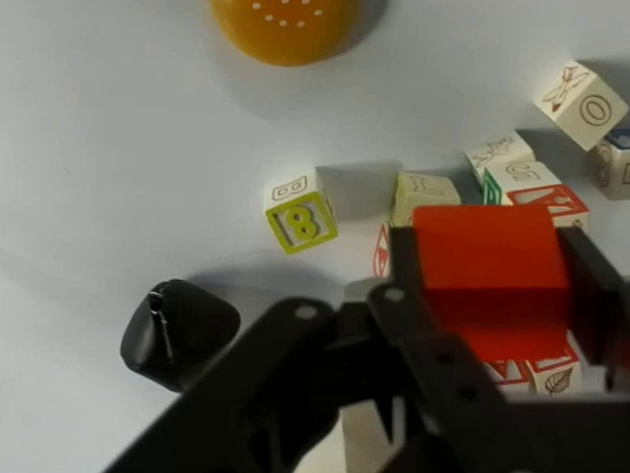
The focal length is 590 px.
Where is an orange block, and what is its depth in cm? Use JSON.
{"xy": [496, 284], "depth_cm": 14.7}
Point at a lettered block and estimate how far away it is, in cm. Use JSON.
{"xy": [582, 104], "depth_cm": 30.2}
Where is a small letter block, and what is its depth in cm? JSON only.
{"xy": [299, 211], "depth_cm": 30.8}
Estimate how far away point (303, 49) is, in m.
0.284
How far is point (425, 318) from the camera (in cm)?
11.6
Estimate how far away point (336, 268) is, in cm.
36.3
